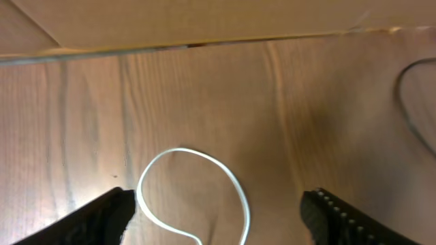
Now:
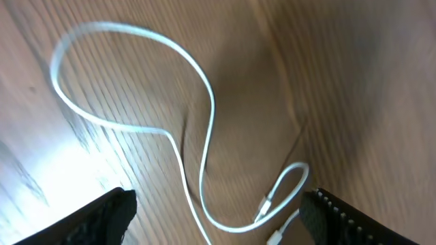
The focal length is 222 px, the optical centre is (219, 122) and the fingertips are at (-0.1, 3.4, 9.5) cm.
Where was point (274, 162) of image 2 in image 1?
out of view
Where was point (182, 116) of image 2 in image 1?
[210, 225]
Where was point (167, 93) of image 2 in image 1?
[204, 205]
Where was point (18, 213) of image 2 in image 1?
out of view
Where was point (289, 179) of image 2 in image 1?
out of view
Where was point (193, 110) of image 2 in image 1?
[222, 222]
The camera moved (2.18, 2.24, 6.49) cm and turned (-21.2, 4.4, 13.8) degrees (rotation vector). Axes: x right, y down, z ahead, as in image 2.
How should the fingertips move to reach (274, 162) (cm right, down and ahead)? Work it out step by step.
Same point in image 1: out of view, so can't triangulate
Depth ≈ 23.2 cm
Right of the camera = (x − centre x) × depth ÷ focal length = (274 − 219) × 23.2 ÷ 222 = 5.7 cm
Down from the camera = (y − centre y) × depth ÷ focal length = (162 − 122) × 23.2 ÷ 222 = 4.2 cm
From the fingertips = (right, down, depth) − fingertips = (5.7, 4.2, 23.2) − (-0.1, 3.4, 9.5) = (5.8, 0.8, 13.7) cm
If I closed now, would that point be between the fingertips? no
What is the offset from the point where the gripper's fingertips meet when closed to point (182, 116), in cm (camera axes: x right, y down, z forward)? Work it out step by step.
Same point in image 1: (210, 225)
Lens distortion: small
Corrected for the turn = (210, 225) rotated by (21.2, -4.4, -13.8) degrees = (208, 138)
Disparity in x = 208 − 182 = 26 px
Pixels from centre = 208 − 219 = -11 px
Depth = (focal length × move right − pixels from centre × move ahead) ÷ disparity = (222 × 2.18 − (-11) × 6.49) ÷ 26 = (483.96 − (-71.39)) ÷ 26 = 555.35 ÷ 26 = 21.4 cm
Right of the camera = (x − centre x) × depth ÷ focal length = (182 − 219) × 21.4 ÷ 222 = -3.6 cm
Down from the camera = (y − centre y) × depth ÷ focal length = (116 − 122) × 21.4 ÷ 222 = -0.6 cm
From the fingertips = (right, down, depth) − fingertips = (-3.6, -0.6, 21.4) − (-0.1, 3.4, 9.5) = (-3.5, -4.0, 11.9) cm
If I closed now, would that point be between the fingertips? no
